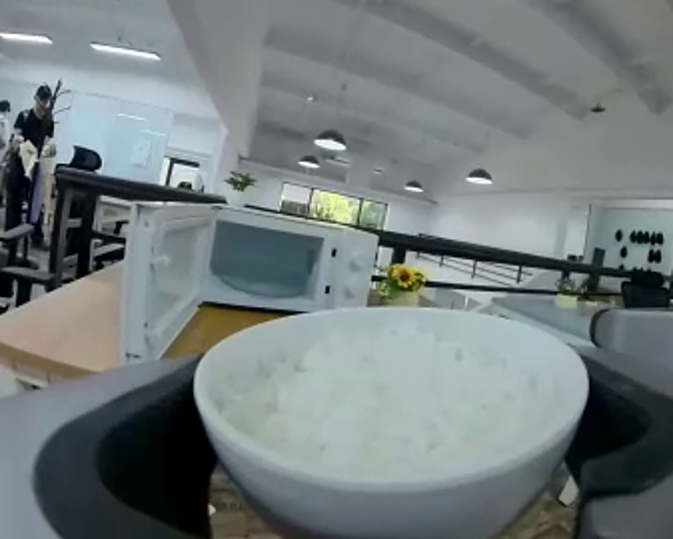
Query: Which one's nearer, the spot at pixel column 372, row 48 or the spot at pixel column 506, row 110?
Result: spot at pixel column 372, row 48
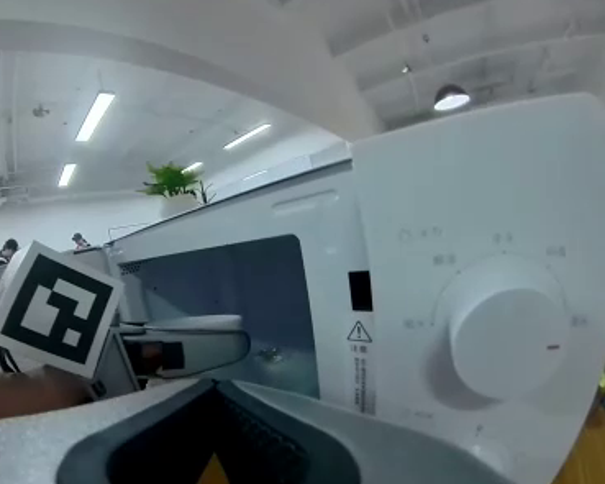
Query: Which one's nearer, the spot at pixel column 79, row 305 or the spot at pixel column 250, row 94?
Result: spot at pixel column 79, row 305
